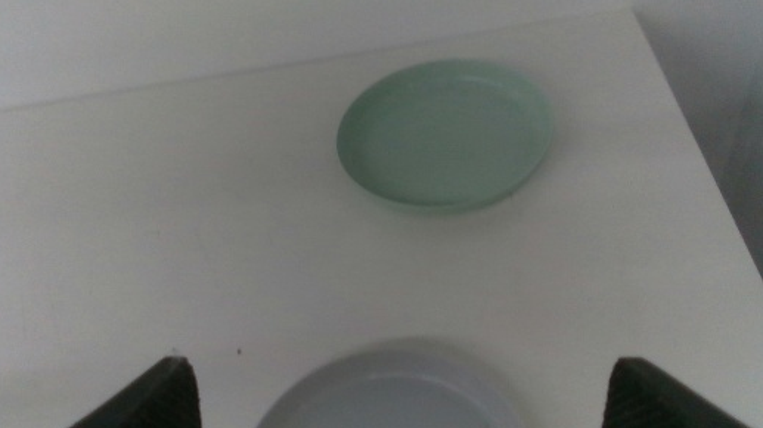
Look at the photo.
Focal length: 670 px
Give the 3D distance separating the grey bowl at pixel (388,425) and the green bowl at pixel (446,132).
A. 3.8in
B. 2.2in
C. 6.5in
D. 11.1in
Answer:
D
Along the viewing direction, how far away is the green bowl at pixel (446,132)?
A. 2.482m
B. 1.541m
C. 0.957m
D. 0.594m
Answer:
D
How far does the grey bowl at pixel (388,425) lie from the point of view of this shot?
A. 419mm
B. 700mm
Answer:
A
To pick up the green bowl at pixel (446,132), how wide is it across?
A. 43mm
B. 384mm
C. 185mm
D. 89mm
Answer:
C
